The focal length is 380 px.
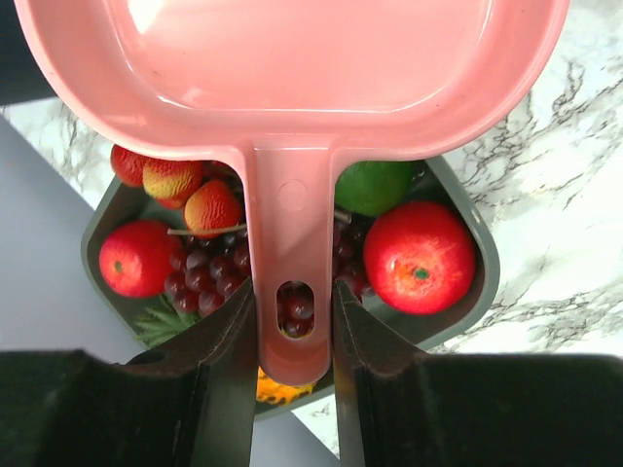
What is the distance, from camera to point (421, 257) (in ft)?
0.77

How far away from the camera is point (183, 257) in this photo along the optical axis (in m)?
0.32

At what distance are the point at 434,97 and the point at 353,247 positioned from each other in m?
0.17

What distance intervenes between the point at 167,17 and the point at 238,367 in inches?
4.34

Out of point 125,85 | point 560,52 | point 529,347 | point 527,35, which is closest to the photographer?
point 527,35

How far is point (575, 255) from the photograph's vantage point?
0.27 metres

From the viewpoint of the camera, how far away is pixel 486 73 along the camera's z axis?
0.11m

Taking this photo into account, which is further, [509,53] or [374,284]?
[374,284]

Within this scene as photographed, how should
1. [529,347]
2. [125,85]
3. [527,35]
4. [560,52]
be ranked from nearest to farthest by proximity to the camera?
[527,35] < [125,85] < [560,52] < [529,347]

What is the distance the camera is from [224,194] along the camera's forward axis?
26.3 centimetres

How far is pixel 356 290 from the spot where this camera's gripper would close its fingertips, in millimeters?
119

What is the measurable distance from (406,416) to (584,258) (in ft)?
0.95

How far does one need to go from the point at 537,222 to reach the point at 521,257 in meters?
0.03

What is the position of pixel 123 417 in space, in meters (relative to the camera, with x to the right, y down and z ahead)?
(-0.023, 0.022, 0.046)

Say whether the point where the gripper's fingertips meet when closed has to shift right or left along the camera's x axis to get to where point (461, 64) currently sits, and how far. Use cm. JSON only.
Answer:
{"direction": "right", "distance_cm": 5.3}

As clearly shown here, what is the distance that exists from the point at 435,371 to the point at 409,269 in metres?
0.21

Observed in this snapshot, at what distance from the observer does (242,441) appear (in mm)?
100

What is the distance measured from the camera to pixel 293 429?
1.567ft

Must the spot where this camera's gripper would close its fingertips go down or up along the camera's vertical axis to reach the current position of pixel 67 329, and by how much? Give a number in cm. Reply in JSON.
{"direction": "down", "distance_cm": 7.4}

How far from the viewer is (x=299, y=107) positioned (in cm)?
12.9

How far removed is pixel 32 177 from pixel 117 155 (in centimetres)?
26.4

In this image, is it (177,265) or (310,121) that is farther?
(177,265)

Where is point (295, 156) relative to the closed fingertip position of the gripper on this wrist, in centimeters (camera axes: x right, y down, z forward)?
(0.1, -4.2, -3.9)

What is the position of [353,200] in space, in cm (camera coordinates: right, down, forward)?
(2.6, -2.4, 24.7)

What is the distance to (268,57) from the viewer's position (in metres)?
0.12

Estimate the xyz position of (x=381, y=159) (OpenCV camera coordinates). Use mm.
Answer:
(19, -22, 108)

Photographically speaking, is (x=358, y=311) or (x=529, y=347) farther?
(x=529, y=347)
